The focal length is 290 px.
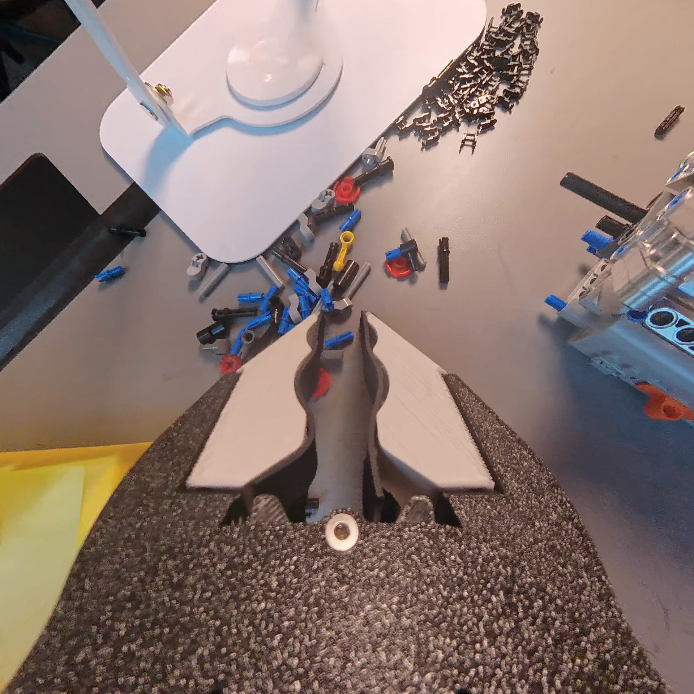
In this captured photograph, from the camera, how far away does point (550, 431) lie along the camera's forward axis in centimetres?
13.4

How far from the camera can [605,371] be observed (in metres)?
0.13

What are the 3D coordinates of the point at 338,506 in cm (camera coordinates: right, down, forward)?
(-0.4, 7.8, 14.2)

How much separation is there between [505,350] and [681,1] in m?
0.22

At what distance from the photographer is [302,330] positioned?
4.65 inches

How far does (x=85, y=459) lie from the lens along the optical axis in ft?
0.32

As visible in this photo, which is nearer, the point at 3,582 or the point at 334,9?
the point at 3,582

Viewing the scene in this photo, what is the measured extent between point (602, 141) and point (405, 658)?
0.23m

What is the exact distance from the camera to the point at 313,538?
51 mm

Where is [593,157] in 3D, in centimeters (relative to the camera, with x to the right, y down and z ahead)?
(12.9, -9.9, 15.3)

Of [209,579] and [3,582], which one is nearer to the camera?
[209,579]

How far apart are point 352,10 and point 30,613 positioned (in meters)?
0.39

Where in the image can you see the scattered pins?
(304, 307)

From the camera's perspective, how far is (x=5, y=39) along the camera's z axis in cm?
109.2

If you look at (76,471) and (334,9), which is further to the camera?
(334,9)

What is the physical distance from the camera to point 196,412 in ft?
0.27

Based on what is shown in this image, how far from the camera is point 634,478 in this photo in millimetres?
127

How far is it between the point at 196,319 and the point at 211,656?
16.0 centimetres
